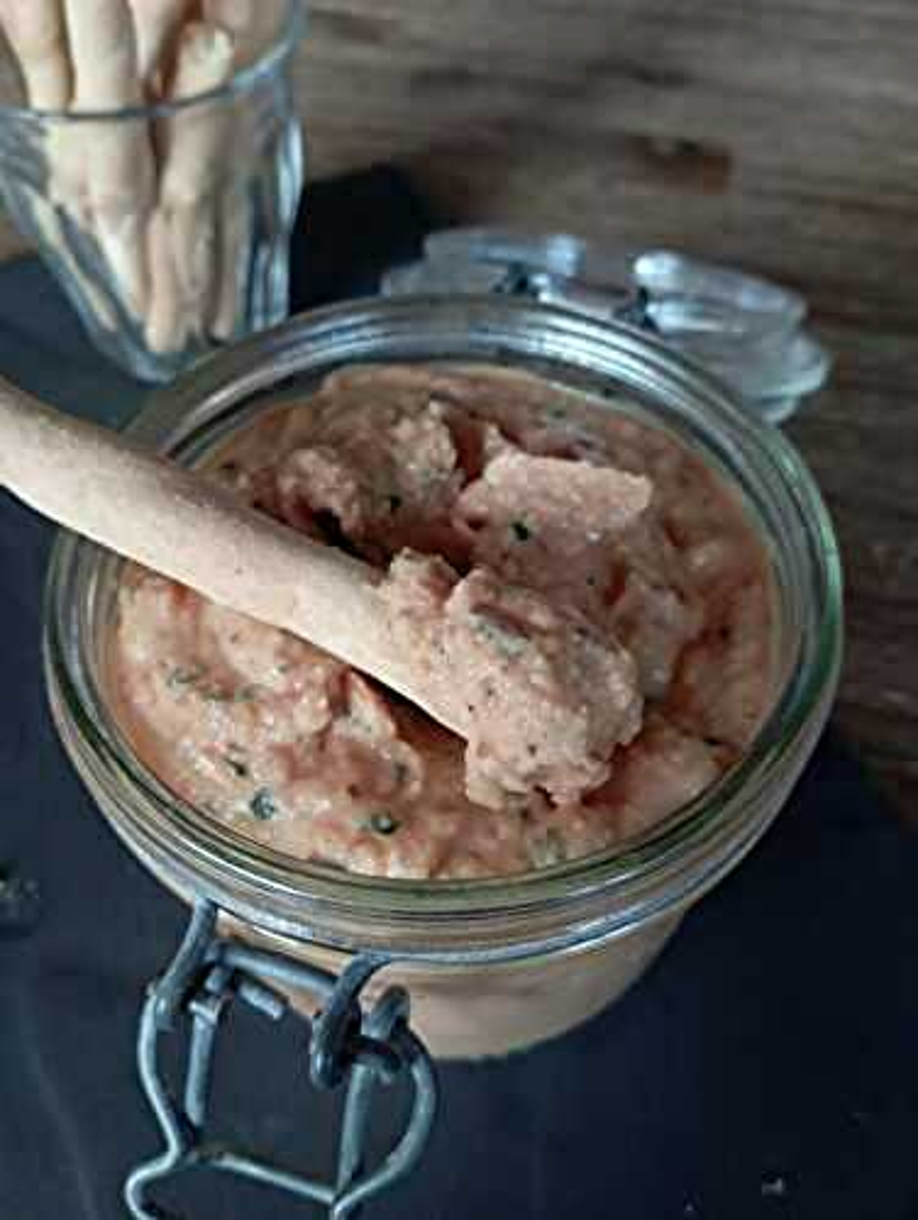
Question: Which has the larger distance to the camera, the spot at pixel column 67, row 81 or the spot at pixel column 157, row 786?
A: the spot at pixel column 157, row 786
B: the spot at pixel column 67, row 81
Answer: B: the spot at pixel column 67, row 81

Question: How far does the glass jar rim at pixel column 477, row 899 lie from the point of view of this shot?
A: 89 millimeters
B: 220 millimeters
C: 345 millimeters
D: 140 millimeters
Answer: C: 345 millimeters

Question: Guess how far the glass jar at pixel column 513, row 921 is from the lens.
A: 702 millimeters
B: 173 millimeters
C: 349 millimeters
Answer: C: 349 millimeters

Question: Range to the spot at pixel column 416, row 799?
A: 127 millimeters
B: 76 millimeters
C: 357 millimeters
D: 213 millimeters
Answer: C: 357 millimeters

